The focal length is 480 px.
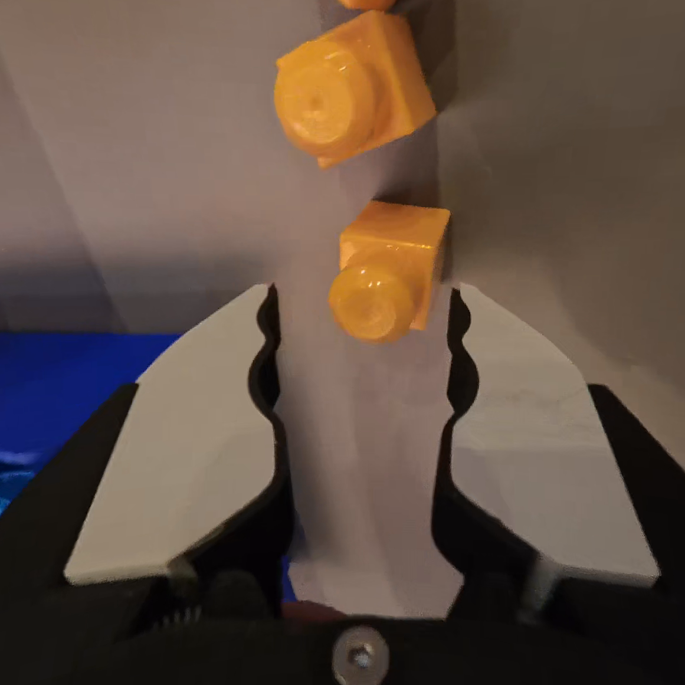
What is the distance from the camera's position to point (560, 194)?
158mm

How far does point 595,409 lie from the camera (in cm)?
8.3

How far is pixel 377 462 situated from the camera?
0.257 metres

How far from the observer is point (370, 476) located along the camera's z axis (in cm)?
26.5

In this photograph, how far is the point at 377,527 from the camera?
0.938 feet

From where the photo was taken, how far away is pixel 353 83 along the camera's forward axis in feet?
0.355

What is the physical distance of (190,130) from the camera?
7.47 inches

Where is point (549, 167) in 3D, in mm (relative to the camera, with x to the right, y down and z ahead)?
(70, -60, 155)

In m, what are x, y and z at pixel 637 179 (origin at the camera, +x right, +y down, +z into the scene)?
(0.096, -0.054, 0.148)

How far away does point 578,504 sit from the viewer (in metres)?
0.068

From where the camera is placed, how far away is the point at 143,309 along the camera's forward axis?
251 millimetres

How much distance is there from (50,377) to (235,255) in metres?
0.097

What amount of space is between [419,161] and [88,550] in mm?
151

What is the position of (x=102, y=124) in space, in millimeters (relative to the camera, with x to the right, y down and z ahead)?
(-100, -92, 201)
